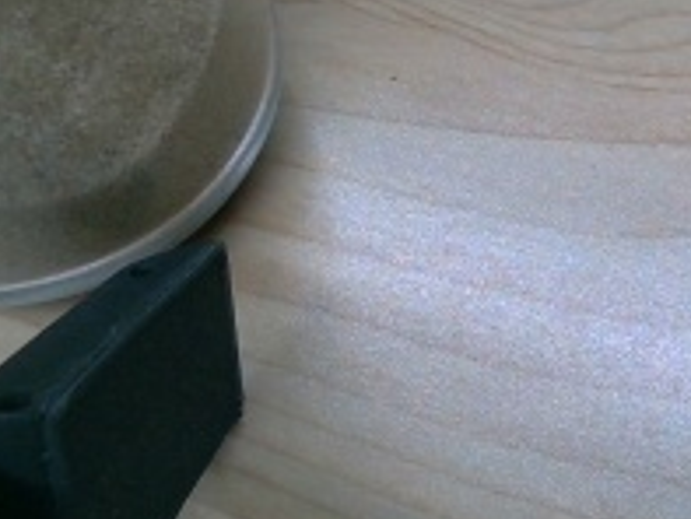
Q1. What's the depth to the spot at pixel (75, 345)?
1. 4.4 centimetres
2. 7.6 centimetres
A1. 2.

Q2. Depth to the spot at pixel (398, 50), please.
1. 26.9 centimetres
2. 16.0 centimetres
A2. 2.

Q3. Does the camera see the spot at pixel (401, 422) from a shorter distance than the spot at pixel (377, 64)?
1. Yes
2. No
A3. 1.

